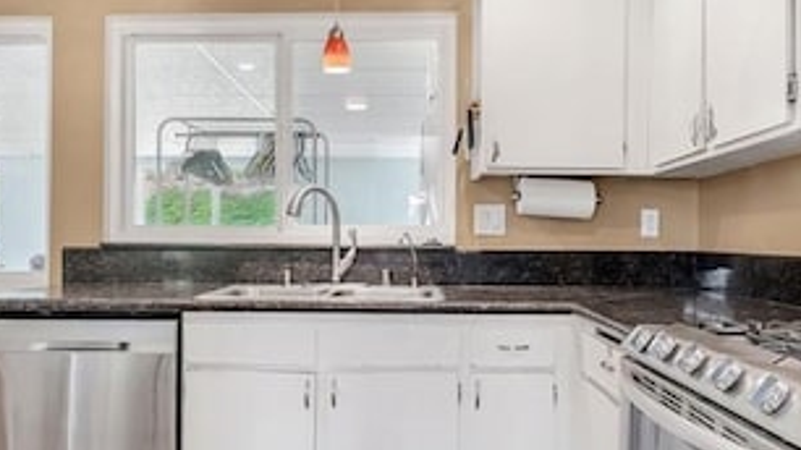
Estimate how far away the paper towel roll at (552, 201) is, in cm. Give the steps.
Edges: (514, 196), (600, 200)
Physical span: about 34.0 cm
Span in the image = sqrt((600 - 514)^2 + (200 - 196)^2) = 86 px
Focal length: about 740 px
Distance = focal length * physical span / span in the image = 740 * 34.0 / 86 = 292.6 cm
